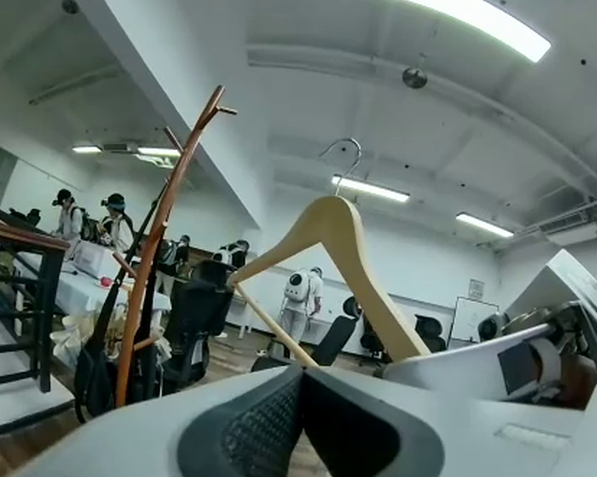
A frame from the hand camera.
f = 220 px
Q: Say the depth of the point at x=175, y=385. Give it in metres.
A: 1.02 meters.
Q: I need to know: is the rack at x=147, y=268 nearer the camera than the point at x=423, y=127 is?
A: Yes.
Q: Straight-line distance, the point at x=178, y=316 to the rack at x=147, y=268 (metres)?
A: 0.69 meters.
Q: Compute the depth of the point at x=178, y=316 in camera coordinates. Give it in metres.
A: 1.06 meters.
Q: What depth would a depth sensor at the camera report for the point at x=169, y=123 (metres)?
A: 1.57 meters.
Q: Which of the point at x=495, y=284 or the point at x=328, y=74 is the shorter distance from the camera?
A: The point at x=328, y=74.
